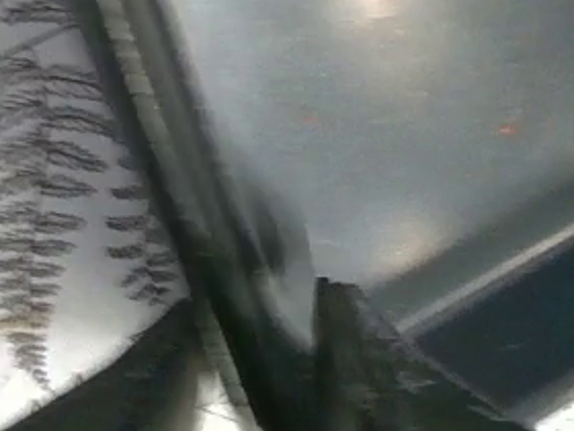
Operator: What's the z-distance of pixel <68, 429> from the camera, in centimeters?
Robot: 8.2 centimeters
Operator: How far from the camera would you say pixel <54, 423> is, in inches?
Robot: 3.3 inches
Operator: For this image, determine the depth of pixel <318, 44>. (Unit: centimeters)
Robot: 14.0 centimeters
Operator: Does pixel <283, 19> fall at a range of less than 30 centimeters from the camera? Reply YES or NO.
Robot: YES
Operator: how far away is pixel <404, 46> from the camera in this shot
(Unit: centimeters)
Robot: 14.7 centimeters
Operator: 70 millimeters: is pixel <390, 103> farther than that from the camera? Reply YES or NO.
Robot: YES
